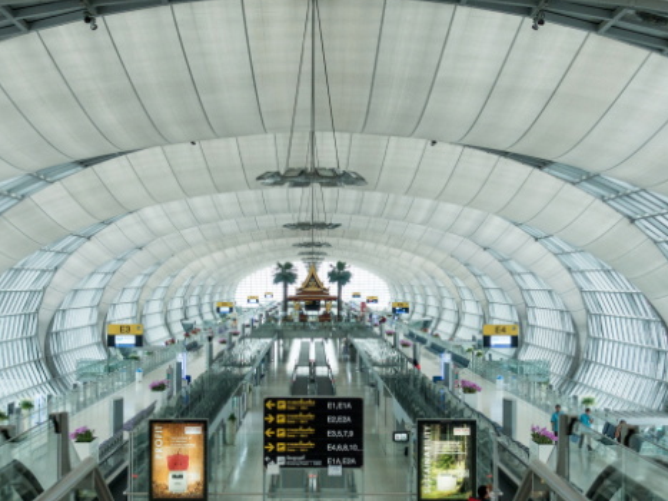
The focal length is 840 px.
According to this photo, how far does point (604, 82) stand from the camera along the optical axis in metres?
25.2

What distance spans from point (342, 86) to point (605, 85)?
7.88 m

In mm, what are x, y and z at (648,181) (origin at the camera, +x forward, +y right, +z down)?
(29134, 10708, -2344)

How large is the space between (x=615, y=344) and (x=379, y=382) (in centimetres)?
2862

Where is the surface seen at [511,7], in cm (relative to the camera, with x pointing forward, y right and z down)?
(2328, 480, -656)

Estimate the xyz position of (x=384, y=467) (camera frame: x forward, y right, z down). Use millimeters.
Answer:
(23392, 1399, 6077)

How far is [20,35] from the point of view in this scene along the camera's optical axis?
2321 cm

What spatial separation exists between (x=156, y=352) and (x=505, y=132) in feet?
95.4

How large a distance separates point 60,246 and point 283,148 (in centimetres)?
2356

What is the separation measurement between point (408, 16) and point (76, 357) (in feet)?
185

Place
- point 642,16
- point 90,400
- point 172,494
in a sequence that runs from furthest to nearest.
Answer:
1. point 90,400
2. point 642,16
3. point 172,494

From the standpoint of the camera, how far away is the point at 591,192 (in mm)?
40412

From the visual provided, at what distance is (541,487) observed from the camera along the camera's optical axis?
4.29 metres

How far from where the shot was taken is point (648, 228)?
136 ft

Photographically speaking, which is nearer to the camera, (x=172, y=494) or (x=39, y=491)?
(x=39, y=491)

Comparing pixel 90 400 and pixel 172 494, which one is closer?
pixel 172 494

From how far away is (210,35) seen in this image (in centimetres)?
2378

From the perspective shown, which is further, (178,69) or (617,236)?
(617,236)

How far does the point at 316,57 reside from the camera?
82.3 feet

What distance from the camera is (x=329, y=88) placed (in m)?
26.8

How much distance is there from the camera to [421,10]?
23319mm

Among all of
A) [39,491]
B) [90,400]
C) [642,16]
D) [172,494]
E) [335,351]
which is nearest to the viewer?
[39,491]

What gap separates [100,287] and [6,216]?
3213cm
